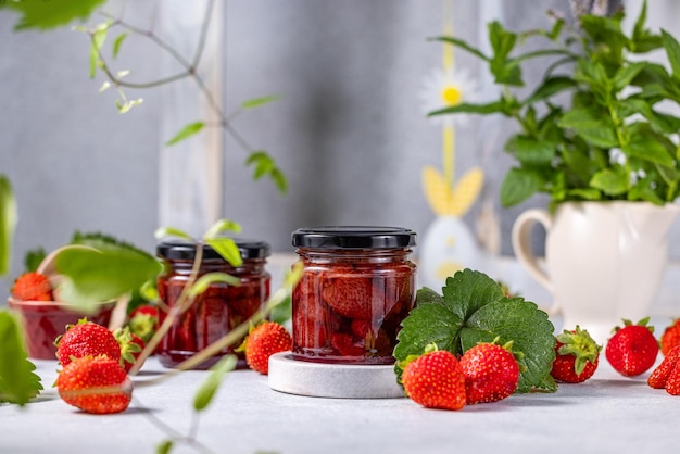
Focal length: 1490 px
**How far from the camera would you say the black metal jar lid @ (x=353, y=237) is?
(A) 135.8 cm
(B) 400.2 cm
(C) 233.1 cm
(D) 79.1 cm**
(D) 79.1 cm

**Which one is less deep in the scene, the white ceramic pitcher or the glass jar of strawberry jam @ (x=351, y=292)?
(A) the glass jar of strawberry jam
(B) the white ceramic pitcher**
(A) the glass jar of strawberry jam

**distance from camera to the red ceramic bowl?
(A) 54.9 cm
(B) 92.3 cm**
(B) 92.3 cm

